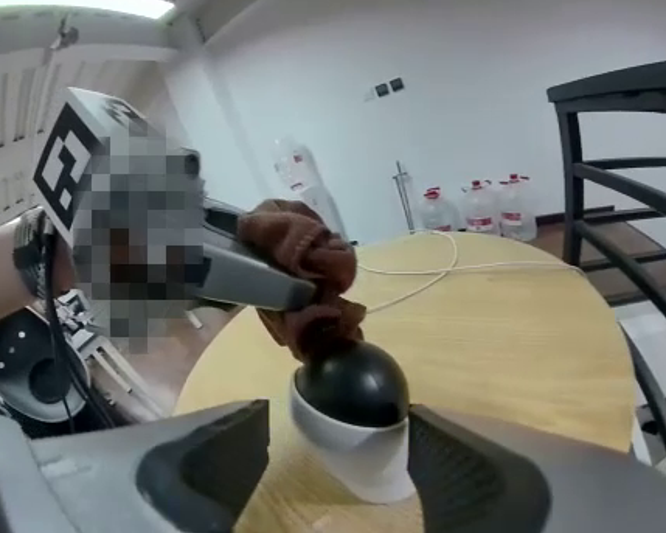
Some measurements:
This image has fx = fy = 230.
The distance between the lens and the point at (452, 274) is 12.7 in.
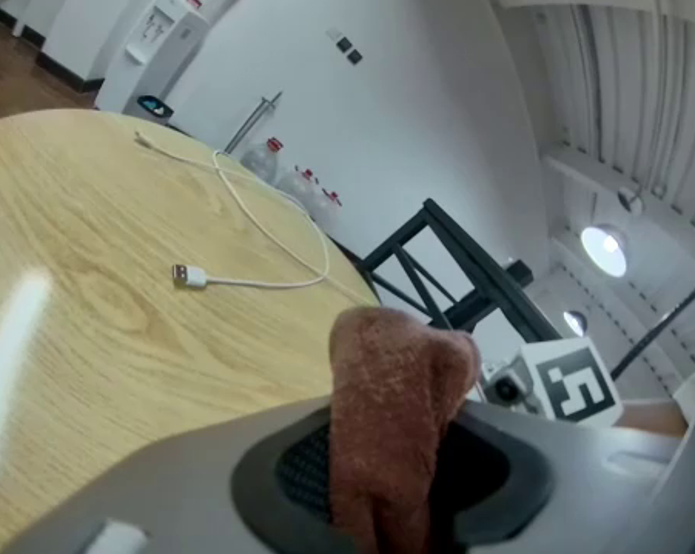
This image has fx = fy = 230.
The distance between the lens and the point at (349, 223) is 76.2 in.
